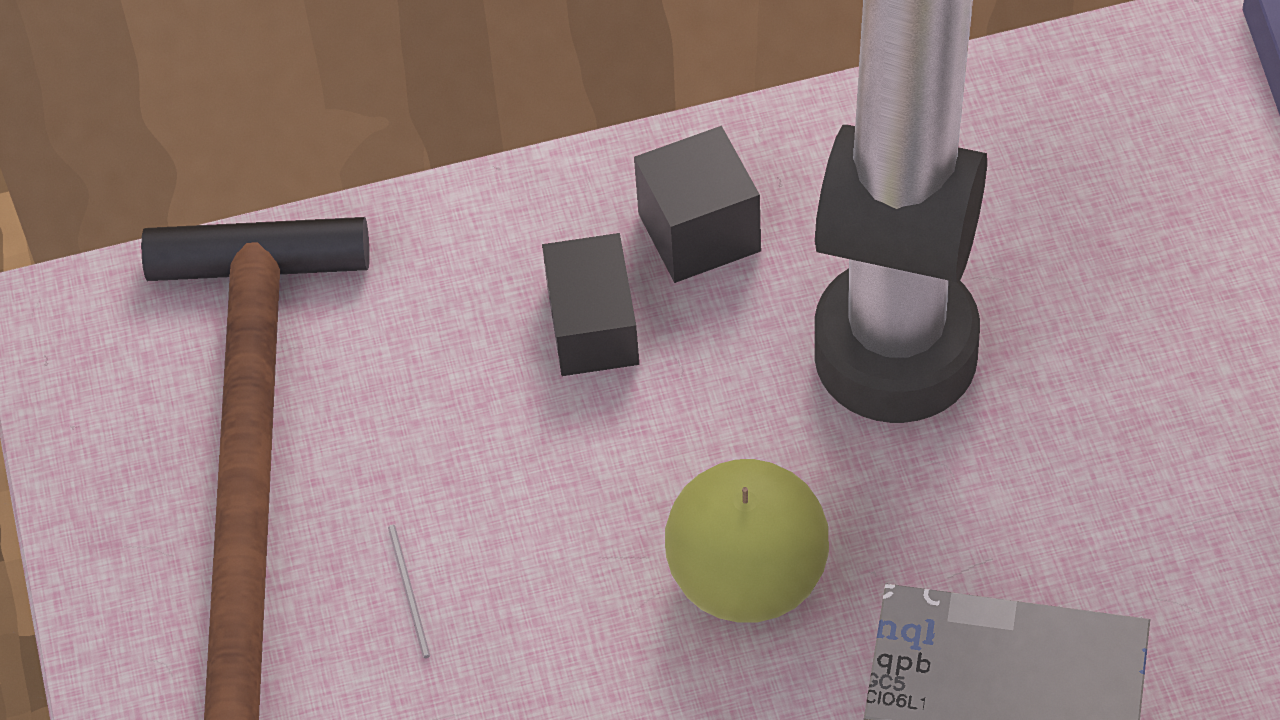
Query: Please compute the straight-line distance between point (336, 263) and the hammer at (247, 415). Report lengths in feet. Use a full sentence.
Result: The distance of point (336, 263) from the hammer at (247, 415) is about 0.3 feet.
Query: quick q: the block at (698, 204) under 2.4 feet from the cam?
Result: No
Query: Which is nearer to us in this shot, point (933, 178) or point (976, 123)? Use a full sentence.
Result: For point (933, 178) versus point (976, 123), closer to the camera is point (933, 178).
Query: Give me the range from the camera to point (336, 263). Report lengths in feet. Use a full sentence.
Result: The scene depth at point (336, 263) is 5.0 feet.
